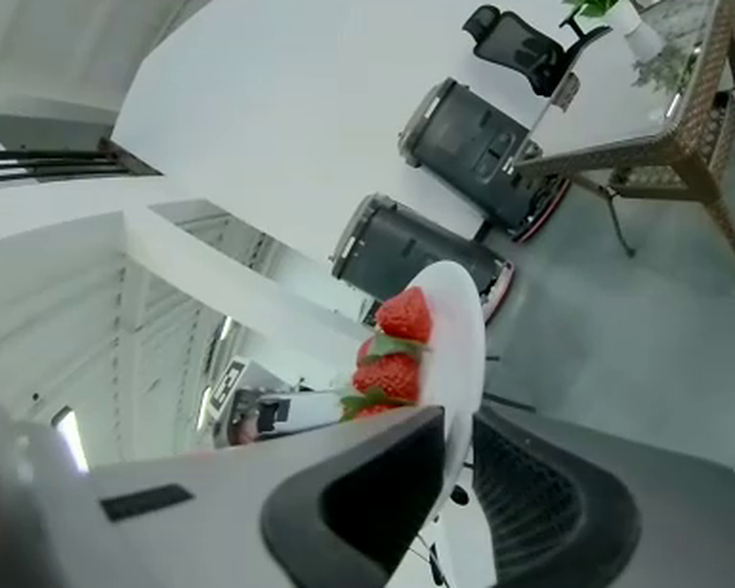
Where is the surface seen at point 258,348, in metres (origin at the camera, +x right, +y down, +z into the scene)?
(-1.892, 0.929, 5.120)

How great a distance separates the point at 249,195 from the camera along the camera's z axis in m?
2.417

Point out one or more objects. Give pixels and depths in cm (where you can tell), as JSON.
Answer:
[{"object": "plate", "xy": [453, 365]}, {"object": "strawberries", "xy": [398, 344], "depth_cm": 20.7}]

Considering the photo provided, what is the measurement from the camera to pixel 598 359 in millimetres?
843

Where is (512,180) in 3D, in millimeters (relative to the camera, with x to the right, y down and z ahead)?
(833, -686, 1480)

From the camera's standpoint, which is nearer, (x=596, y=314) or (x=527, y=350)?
(x=596, y=314)

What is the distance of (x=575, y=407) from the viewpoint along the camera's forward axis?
34.15 inches

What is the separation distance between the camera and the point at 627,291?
80.8 centimetres

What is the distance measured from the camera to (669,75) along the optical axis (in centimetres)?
26.0

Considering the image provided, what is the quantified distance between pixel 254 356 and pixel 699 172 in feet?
18.826

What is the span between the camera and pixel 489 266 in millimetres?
1718

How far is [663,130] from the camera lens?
24.7 centimetres

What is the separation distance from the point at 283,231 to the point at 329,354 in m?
1.225

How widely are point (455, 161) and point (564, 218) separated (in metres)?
0.737

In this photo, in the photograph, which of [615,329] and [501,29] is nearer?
[615,329]

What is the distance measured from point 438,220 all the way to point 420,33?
58.54 inches

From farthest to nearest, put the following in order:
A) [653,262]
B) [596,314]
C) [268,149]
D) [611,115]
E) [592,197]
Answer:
[268,149] > [592,197] > [596,314] > [653,262] > [611,115]

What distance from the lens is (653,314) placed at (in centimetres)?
66.4
